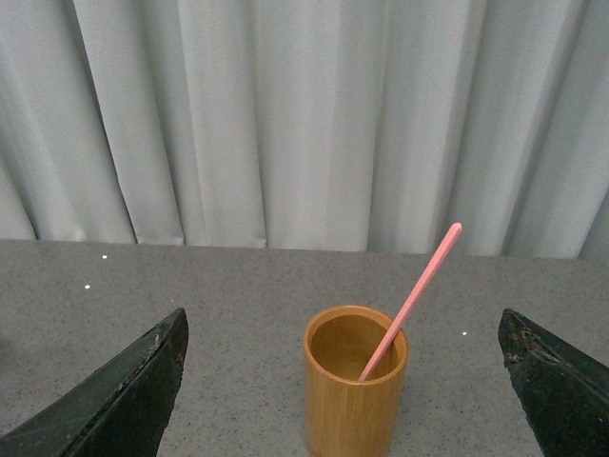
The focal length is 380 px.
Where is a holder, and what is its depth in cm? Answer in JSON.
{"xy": [354, 393], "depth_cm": 27.1}
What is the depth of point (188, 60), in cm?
47.6
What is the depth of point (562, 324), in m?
0.488
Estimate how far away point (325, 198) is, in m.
0.586
